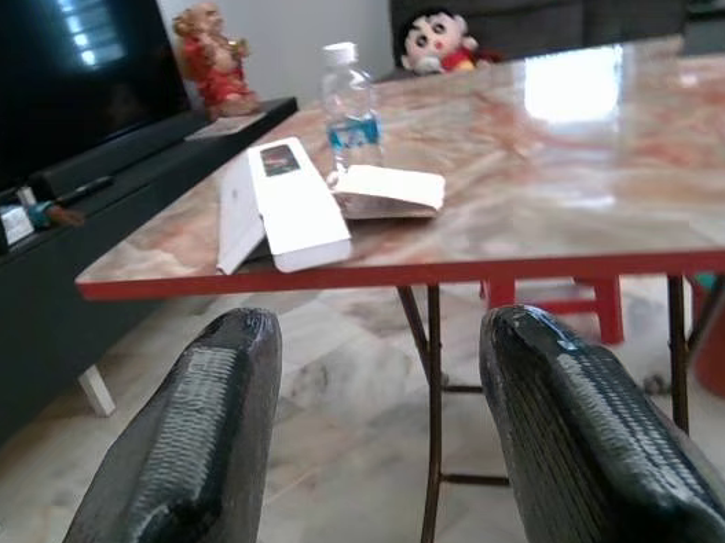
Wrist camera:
Checking: how far is the white box at pixel (296, 204) from the surface at (625, 157), in mm? Reply in plain English.
Approximately 303 mm.

distance camera the surface at (625, 157)
Give it in mm. Reply in plain English.
That's 519 mm.

how far away is the white box at pixel (296, 204) from the camera in this shot
Give it in mm. Reply in plain English.
It's 461 mm away.

